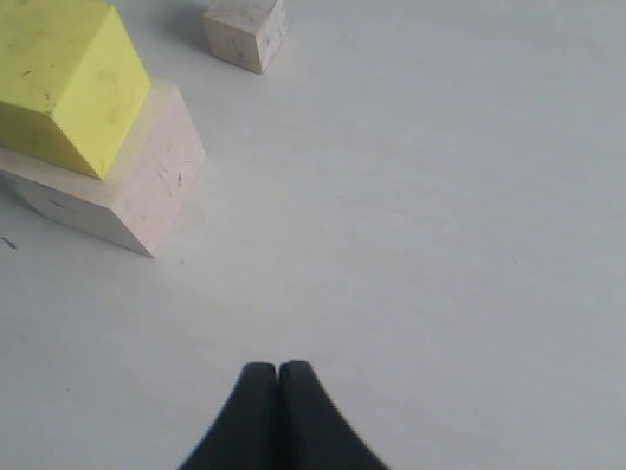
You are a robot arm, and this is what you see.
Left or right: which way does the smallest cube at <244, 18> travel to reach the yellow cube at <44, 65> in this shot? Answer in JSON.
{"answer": "left"}
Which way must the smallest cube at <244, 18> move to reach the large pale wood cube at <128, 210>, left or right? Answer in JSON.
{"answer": "left"}
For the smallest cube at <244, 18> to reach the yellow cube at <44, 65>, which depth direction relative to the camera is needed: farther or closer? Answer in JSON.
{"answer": "closer"}
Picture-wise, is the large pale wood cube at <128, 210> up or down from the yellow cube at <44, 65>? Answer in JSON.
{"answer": "down"}
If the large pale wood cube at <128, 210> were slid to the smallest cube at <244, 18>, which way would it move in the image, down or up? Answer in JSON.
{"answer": "up"}
